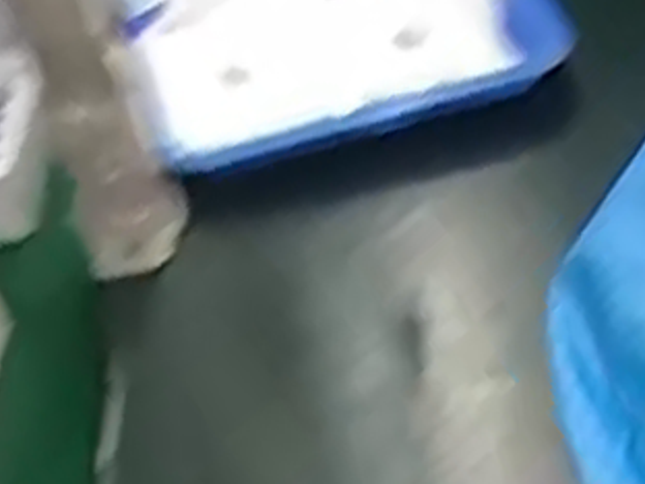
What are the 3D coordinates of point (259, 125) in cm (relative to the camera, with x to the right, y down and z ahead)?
(-3.7, -7.0, 83.8)

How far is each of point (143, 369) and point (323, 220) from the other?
14.2cm

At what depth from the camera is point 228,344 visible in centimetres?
73.1

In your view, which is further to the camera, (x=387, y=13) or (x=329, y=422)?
(x=387, y=13)

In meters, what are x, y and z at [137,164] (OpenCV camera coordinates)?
(-0.105, -0.043, 0.796)

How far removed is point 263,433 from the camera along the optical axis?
68.4 centimetres

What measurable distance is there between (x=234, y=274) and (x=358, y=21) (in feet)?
0.763

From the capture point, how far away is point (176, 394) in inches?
27.79

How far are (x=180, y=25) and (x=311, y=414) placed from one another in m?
0.348

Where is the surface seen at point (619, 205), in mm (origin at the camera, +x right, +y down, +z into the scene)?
(78, -10, 359)

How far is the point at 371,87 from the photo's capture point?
2.795 ft

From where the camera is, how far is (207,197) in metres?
0.807

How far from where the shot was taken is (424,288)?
74.0cm

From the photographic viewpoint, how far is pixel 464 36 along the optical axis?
0.877 m

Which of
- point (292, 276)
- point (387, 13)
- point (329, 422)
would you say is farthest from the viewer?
point (387, 13)

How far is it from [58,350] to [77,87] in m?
0.152

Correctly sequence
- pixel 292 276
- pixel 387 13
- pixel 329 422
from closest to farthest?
pixel 329 422, pixel 292 276, pixel 387 13

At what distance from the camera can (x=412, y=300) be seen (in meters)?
0.734

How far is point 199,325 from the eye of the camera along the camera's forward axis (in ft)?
2.438

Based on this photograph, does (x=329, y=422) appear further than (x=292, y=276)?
No

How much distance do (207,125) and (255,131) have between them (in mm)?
29

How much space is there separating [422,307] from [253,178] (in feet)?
0.474
